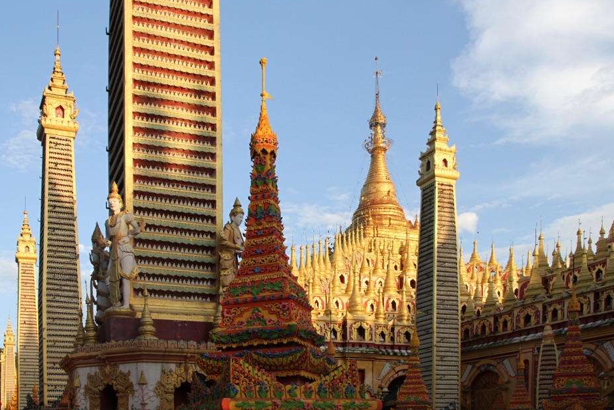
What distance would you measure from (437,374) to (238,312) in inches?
1194

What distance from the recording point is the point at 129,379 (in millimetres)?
22275

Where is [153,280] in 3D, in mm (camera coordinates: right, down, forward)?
(-4435, 2175, 25036)

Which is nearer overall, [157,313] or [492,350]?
[157,313]

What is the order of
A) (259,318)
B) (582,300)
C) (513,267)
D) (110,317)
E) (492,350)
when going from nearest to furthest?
(259,318) → (110,317) → (582,300) → (492,350) → (513,267)

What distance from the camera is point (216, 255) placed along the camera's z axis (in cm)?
2615

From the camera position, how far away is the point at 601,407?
66.4ft

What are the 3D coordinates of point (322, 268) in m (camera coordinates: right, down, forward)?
(1.00, 4.05, 55.45)

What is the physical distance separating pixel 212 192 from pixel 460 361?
23.2m

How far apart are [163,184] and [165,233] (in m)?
1.51

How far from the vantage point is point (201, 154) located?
87.9 ft

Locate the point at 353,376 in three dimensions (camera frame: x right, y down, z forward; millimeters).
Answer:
(607, 2218, 11247)

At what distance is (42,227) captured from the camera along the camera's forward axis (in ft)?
129

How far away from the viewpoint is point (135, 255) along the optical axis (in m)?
25.0

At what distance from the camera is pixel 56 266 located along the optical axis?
38.7 metres

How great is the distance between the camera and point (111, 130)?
28.2m

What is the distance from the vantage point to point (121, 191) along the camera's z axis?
84.6 feet

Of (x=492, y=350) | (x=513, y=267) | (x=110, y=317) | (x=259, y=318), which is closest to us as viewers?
(x=259, y=318)

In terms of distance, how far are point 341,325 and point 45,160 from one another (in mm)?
17282

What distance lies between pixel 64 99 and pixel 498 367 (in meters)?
24.8

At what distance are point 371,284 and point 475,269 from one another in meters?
11.1

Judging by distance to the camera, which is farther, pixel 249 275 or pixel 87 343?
pixel 87 343

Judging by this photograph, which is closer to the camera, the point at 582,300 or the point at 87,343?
the point at 87,343
